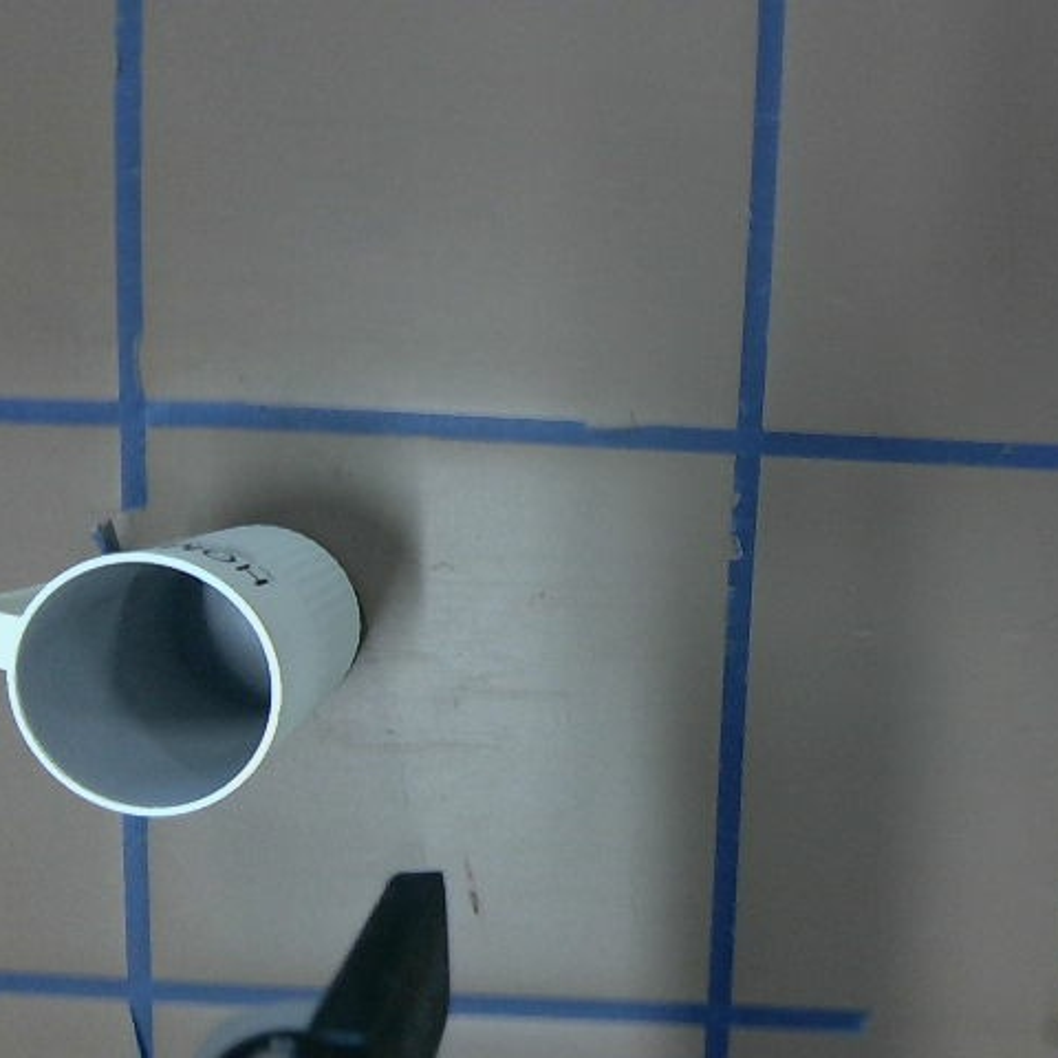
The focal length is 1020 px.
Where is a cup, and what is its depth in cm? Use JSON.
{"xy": [173, 671], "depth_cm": 39.6}
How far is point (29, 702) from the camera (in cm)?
31.6
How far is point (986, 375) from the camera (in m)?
0.397
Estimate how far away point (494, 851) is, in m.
0.419
